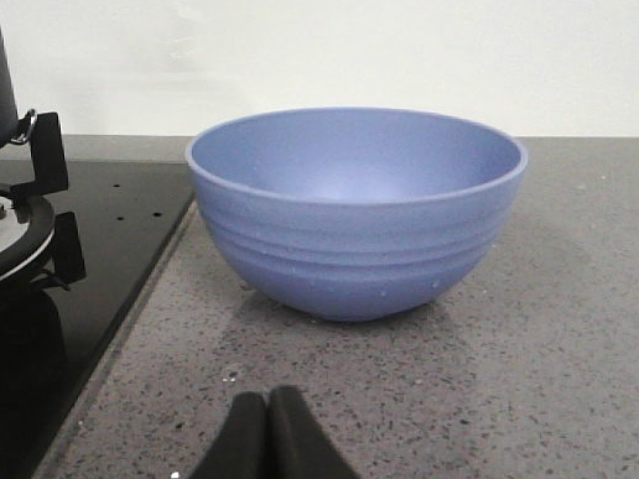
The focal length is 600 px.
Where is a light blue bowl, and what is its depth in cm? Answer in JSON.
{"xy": [353, 214], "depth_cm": 21.2}
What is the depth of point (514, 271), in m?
0.319
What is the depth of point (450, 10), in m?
0.523
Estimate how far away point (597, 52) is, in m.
0.532
